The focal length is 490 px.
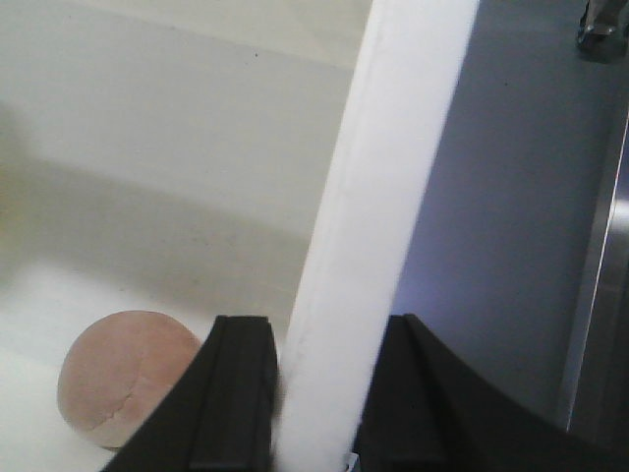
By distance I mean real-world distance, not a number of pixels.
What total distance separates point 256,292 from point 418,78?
256 mm

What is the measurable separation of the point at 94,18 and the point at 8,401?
0.839 feet

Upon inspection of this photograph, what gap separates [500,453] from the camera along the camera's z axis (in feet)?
0.204

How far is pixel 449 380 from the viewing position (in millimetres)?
81

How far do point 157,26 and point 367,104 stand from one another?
12.00 inches

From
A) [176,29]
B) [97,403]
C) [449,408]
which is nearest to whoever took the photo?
[449,408]

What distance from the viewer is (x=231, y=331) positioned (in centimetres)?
10.0

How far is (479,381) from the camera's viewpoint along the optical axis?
0.271ft

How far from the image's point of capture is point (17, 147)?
0.352 m

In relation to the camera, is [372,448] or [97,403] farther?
[97,403]

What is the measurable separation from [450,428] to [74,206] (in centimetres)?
33.0

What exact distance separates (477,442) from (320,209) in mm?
43

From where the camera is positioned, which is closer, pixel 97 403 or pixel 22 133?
pixel 97 403

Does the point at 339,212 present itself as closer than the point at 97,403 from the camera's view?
Yes

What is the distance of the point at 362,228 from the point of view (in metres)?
0.080

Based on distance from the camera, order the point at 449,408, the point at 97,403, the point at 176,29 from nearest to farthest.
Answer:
the point at 449,408 < the point at 97,403 < the point at 176,29

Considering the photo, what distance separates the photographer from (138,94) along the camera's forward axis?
0.335 metres

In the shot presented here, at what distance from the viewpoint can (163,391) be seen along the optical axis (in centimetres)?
24.1

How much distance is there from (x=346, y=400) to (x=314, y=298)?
18mm

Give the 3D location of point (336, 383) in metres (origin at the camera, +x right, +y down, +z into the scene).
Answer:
(0.004, 0.027, 0.082)

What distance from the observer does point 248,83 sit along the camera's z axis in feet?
1.058

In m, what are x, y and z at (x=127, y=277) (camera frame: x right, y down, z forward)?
(-0.125, 0.039, 0.327)

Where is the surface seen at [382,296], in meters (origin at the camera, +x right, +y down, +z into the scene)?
(0.011, 0.013, 0.081)
